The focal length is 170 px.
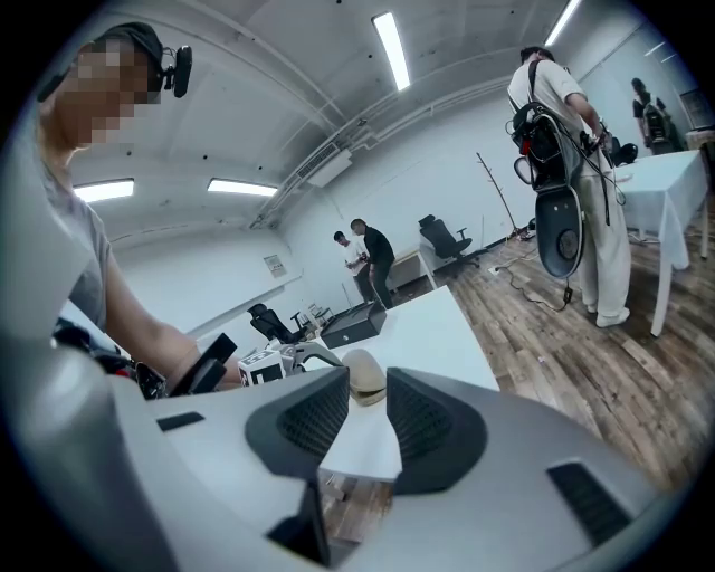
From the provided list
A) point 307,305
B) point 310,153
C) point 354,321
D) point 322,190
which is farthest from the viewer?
point 307,305

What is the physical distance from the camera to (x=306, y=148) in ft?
7.96

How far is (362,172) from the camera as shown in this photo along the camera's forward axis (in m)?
2.98

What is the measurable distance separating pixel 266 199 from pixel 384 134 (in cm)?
249.0

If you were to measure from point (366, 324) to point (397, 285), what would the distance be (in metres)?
3.05

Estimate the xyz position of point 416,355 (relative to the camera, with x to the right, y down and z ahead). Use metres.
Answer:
(0.121, 0.166, 0.350)

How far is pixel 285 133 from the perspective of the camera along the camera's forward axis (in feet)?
6.23

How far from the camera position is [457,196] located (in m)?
2.65

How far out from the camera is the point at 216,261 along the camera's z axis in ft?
7.89

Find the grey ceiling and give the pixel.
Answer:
[278, 101]

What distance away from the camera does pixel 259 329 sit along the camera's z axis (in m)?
1.99

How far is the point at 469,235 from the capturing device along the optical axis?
2.81 meters

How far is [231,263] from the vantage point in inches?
104.92

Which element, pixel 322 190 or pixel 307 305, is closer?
pixel 322 190

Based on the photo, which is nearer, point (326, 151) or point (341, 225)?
point (326, 151)

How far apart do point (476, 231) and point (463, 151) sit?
1.52 metres

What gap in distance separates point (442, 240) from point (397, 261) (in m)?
0.91

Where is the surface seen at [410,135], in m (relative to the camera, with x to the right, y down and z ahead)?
(0.906, -2.734, 2.511)
